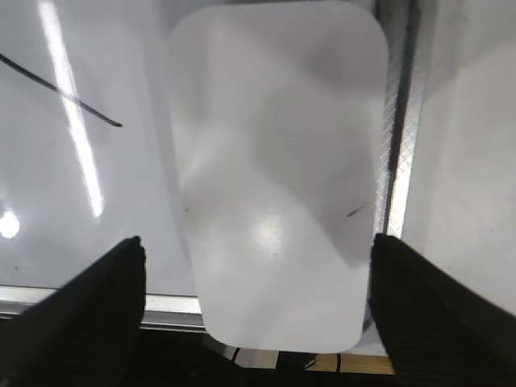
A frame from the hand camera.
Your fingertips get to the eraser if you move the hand 0.7 cm to the right, 2.4 cm up and 1.0 cm forward.
